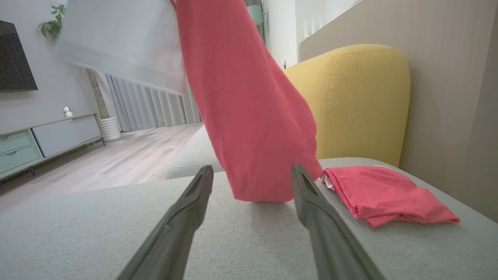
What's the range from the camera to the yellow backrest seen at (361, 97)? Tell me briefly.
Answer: The estimated depth of the yellow backrest seen at (361, 97) from the camera is 0.585 m.
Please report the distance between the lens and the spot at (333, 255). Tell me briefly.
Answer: The estimated depth of the spot at (333, 255) from the camera is 0.061 m.
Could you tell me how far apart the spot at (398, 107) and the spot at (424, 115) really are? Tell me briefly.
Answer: The distance separating the spot at (398, 107) and the spot at (424, 115) is roughly 0.081 m.
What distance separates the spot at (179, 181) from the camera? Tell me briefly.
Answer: The range from the camera to the spot at (179, 181) is 0.501 m.
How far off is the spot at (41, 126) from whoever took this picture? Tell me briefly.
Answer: In this image, the depth of the spot at (41, 126) is roughly 1.882 m.
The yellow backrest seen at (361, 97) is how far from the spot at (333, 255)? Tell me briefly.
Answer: distance from the spot at (333, 255) to the yellow backrest seen at (361, 97) is roughly 0.651 m
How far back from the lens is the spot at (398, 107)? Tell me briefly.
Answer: Along the camera's viewing axis, the spot at (398, 107) is 0.603 m out.
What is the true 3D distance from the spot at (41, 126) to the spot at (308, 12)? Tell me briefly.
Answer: The Euclidean distance from the spot at (41, 126) to the spot at (308, 12) measures 2.849 m.
